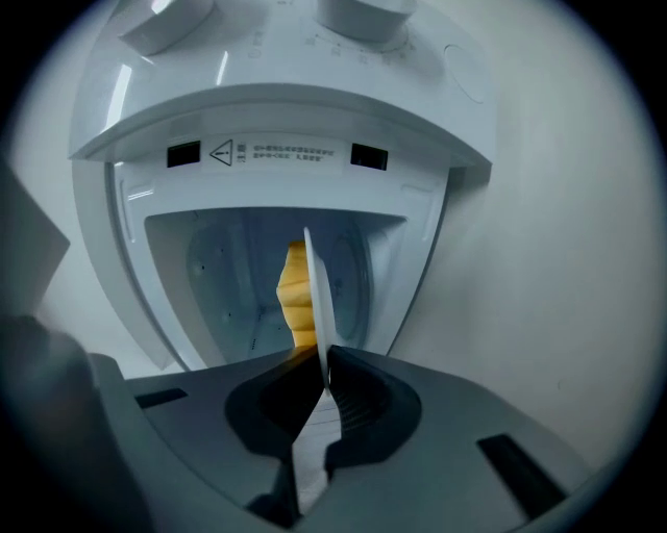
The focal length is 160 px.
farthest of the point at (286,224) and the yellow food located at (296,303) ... The point at (286,224).
